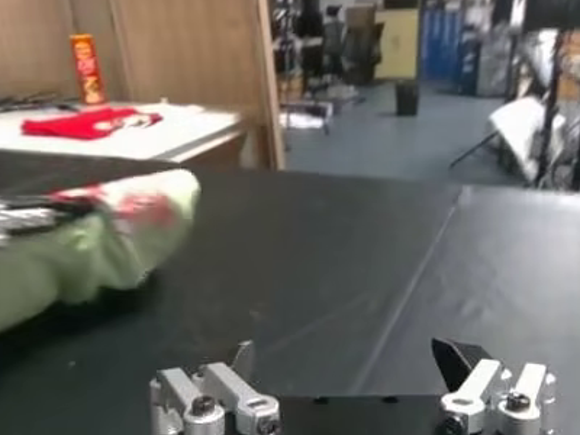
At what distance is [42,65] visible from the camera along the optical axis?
6.802 ft

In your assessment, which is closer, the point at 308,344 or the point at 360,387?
the point at 360,387

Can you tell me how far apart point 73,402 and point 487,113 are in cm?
549.0

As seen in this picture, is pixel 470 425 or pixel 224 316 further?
pixel 224 316

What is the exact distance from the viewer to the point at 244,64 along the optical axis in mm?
1639

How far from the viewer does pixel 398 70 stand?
290.73 inches

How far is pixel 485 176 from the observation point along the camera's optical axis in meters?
3.23

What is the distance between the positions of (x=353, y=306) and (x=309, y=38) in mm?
6923

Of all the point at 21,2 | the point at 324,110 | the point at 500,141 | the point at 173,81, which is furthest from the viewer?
the point at 324,110

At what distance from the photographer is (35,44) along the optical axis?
204.2cm

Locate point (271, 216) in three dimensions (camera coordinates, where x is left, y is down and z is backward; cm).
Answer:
(2.1, 0.0, -58.9)

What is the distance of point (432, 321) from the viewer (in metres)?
0.37

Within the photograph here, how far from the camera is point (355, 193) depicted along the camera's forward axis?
25.32 inches

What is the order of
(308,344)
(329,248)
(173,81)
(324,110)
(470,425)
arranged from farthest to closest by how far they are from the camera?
(324,110)
(173,81)
(329,248)
(308,344)
(470,425)

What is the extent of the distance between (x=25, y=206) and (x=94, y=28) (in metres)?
1.58

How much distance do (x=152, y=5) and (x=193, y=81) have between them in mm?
262

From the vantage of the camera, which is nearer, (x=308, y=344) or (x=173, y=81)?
(x=308, y=344)

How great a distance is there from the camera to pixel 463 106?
5563 millimetres

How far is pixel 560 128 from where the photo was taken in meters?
3.10

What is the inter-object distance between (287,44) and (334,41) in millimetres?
2488

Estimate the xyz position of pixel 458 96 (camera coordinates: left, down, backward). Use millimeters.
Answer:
(-2222, -1584, -6186)

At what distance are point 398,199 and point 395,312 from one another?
0.853 feet

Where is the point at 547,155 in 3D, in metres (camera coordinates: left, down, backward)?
(-1.211, -0.290, -2.173)
